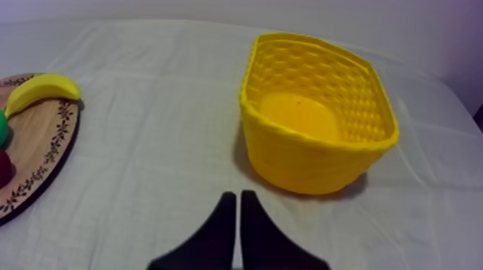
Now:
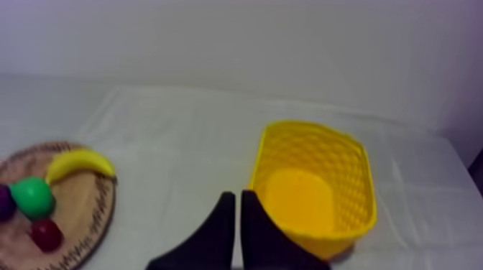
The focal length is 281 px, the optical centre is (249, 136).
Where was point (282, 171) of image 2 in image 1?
[277, 95]
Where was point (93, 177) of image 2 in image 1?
[56, 104]
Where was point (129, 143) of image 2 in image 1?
[101, 70]
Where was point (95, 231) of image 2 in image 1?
[51, 160]
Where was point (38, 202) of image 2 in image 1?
out of view
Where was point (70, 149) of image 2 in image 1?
[35, 79]
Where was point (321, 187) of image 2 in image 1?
[323, 113]
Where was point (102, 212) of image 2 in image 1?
[62, 139]
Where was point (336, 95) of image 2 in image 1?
[331, 29]
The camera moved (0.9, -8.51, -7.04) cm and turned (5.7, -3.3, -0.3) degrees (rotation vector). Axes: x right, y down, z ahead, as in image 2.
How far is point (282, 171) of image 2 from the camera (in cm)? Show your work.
Match in image 1: (277, 95)
Lens distortion: small
Corrected for the turn = (277, 95) rotated by (-5.7, 3.3, 0.3) degrees = (293, 123)
Disparity in y = 123 - 171 = -48 px
Pixels from centre = 123 - 136 = -13 px
Depth = (focal length * move down - pixels from centre * move ahead) / disparity = (281 * (-8.51) - (-13) * (-7.04)) / (-48) = (-2391.31 - 91.52) / (-48) = -2482.83 / (-48) = 51.7 cm
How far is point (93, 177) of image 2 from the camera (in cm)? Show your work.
Match in image 1: (56, 104)
Lens distortion: too large to triangulate
Depth ~ 42.1 cm
